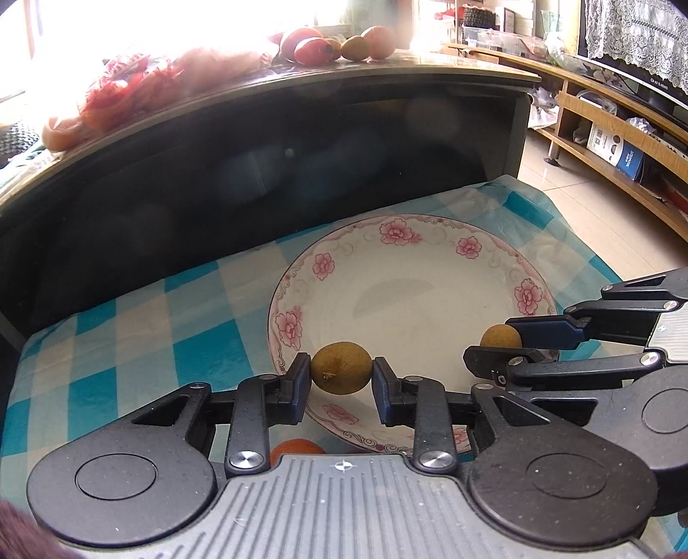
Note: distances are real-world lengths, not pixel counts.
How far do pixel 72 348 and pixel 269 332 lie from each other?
20.5cm

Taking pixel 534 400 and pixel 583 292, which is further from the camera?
pixel 583 292

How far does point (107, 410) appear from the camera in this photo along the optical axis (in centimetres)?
17.2

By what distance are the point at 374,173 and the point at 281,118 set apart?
9.8 centimetres

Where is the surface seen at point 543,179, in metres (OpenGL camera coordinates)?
(0.678, 0.371, -0.874)

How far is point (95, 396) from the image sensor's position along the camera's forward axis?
17.9cm

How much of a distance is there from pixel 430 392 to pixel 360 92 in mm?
208

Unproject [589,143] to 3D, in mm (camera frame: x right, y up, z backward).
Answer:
(866, 512, -781)

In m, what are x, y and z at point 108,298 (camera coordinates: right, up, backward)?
(-0.220, -0.008, -0.244)

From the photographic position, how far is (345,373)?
0.132 m

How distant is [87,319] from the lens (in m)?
0.231

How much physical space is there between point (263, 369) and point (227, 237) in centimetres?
12.2

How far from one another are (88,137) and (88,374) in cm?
18.4

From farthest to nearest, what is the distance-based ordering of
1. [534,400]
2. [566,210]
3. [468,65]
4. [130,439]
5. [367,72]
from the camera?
[566,210], [468,65], [367,72], [534,400], [130,439]

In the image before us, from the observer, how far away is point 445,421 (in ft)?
0.253

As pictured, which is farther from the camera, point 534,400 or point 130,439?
point 534,400

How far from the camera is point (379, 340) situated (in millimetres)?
195

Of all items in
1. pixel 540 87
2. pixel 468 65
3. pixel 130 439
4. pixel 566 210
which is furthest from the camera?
pixel 540 87

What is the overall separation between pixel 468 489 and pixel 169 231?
25.8 centimetres

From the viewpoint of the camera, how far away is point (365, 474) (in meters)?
0.057

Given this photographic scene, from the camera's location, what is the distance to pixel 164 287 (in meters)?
0.250

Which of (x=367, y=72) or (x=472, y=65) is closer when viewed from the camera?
(x=367, y=72)

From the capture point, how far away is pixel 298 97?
192mm
